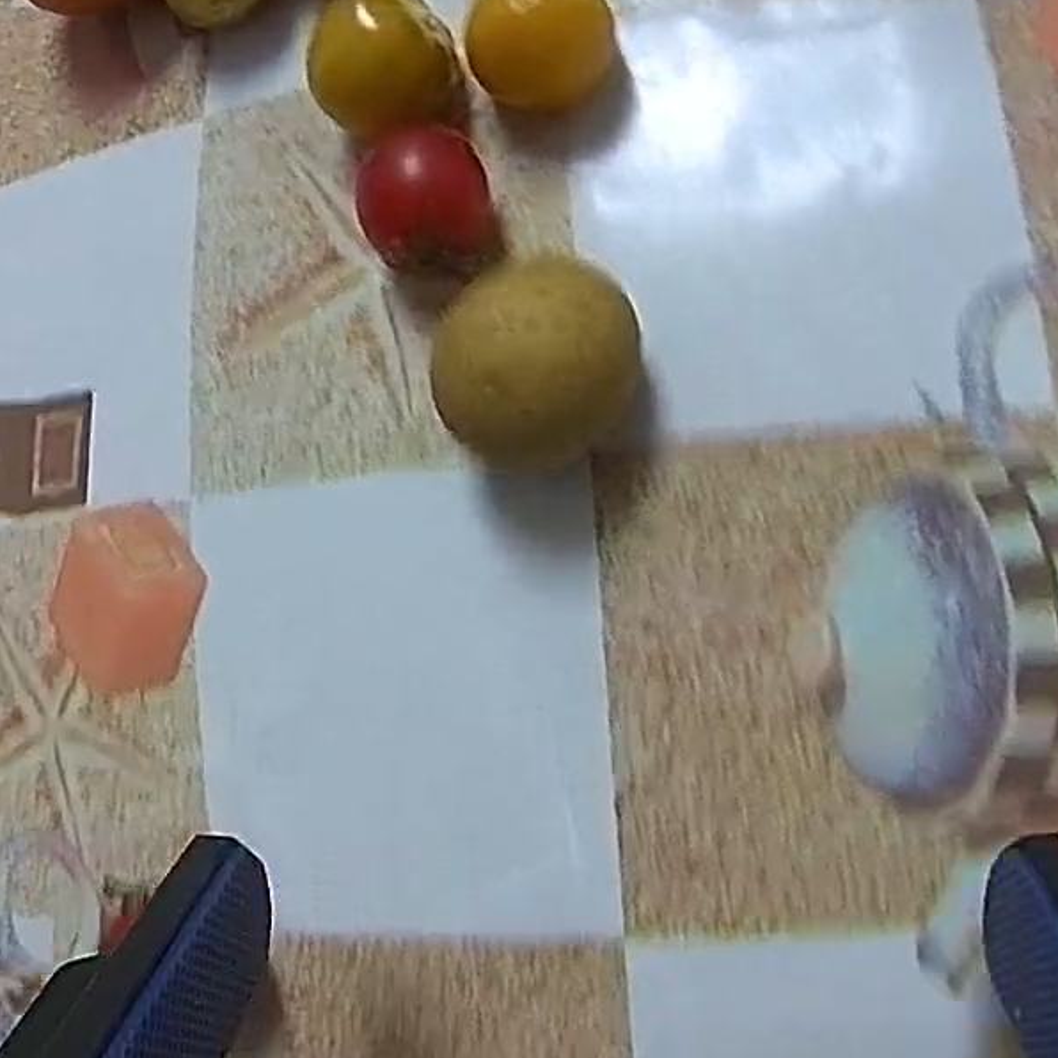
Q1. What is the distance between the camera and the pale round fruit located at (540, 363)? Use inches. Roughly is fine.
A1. 5in.

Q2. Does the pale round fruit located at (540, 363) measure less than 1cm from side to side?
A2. No.

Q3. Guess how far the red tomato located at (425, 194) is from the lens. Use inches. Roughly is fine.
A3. 5in.

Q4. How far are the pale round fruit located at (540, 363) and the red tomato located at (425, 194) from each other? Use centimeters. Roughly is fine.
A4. 3cm.

